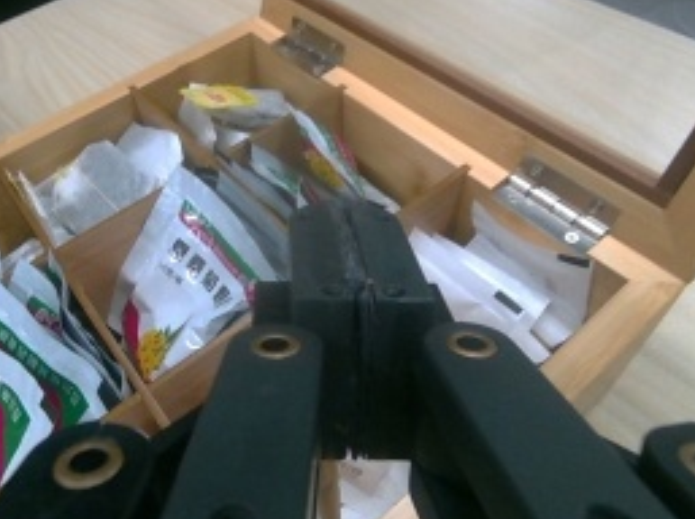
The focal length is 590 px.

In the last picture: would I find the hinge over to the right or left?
Right
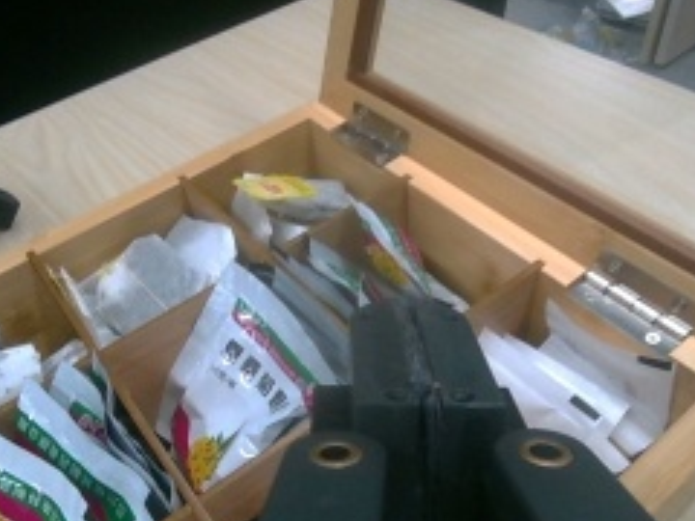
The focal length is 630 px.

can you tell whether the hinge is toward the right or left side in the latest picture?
Right
